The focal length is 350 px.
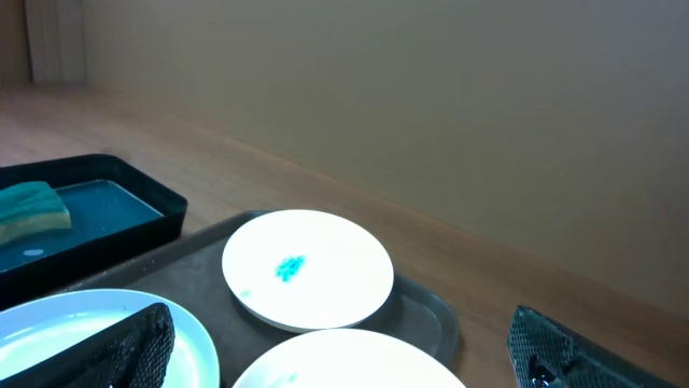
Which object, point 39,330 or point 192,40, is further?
point 192,40

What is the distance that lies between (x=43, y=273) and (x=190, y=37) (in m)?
0.598

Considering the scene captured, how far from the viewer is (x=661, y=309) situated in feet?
1.683

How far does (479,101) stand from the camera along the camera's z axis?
0.537 m

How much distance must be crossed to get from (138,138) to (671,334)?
88.2 centimetres

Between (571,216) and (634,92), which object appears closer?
(634,92)

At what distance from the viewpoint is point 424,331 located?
0.361m

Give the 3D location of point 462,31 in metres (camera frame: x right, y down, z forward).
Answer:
(0.181, -0.240, 0.518)

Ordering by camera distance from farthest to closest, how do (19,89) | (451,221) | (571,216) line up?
(19,89)
(451,221)
(571,216)

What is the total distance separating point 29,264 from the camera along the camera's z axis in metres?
0.281

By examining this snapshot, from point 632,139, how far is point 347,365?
1.584ft

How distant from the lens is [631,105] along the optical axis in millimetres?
460

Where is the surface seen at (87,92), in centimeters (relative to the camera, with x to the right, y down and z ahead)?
(-59.7, -23.6, 81.4)

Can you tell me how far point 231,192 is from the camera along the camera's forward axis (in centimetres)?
54.0

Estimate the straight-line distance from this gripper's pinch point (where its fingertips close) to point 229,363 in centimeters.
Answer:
22.9

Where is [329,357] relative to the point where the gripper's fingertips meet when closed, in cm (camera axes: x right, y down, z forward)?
(-0.9, 10.2, 19.5)

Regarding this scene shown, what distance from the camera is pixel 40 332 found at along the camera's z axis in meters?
0.261

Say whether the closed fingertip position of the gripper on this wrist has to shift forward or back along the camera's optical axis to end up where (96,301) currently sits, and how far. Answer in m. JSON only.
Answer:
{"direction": "forward", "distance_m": 0.186}

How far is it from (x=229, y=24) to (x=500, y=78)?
511 mm

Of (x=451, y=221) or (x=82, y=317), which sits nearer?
(x=82, y=317)

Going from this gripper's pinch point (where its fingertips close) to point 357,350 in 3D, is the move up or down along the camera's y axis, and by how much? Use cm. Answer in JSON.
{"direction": "down", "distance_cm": 10.0}

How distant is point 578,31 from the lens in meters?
0.460

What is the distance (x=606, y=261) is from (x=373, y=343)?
0.442 m

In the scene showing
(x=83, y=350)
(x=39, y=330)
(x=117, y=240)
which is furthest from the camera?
(x=117, y=240)

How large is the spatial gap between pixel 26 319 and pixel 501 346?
0.424m

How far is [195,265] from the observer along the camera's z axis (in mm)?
371

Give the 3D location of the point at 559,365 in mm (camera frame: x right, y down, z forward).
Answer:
(47, 37, 74)
